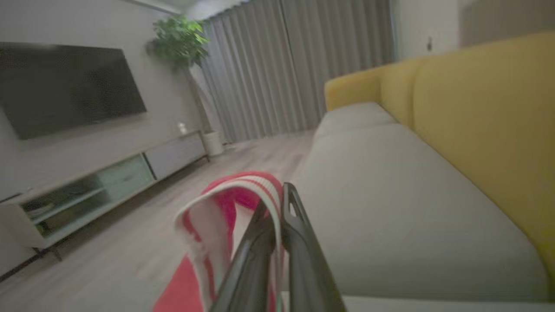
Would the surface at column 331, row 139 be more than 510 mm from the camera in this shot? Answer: yes
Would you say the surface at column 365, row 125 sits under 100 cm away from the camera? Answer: no
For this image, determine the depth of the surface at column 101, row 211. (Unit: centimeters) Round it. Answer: 174
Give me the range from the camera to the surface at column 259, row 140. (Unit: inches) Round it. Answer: 145
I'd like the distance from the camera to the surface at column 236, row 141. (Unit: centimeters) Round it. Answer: 406
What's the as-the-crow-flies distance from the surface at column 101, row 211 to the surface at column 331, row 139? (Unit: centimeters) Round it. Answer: 193
